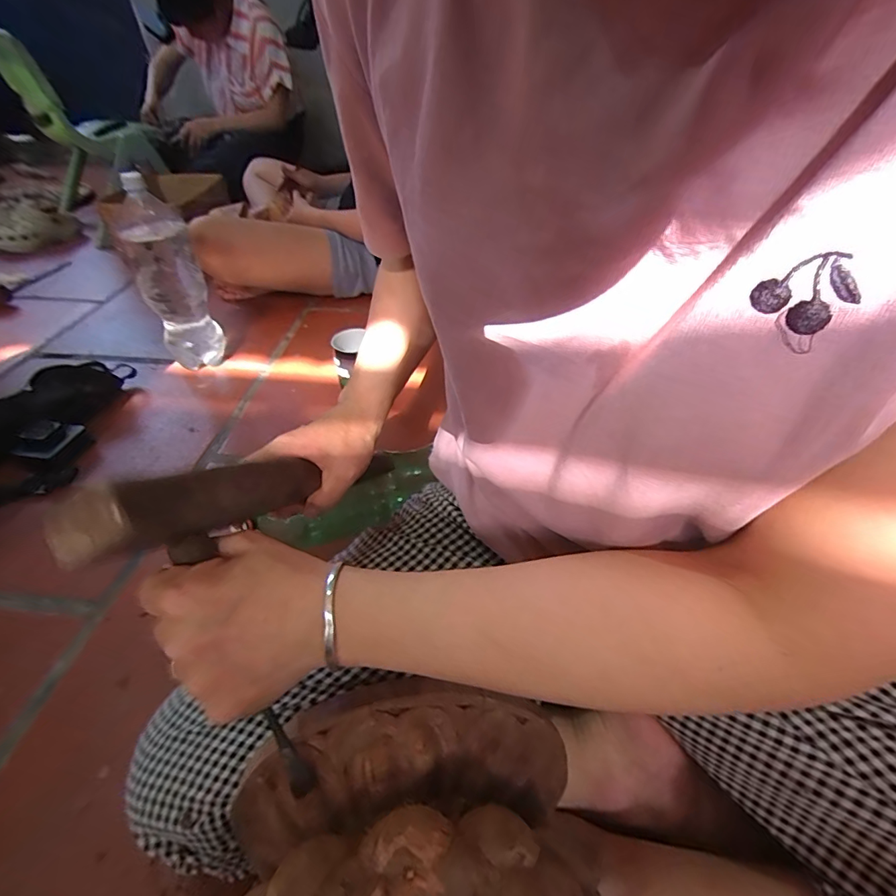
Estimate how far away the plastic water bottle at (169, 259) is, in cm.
81.4
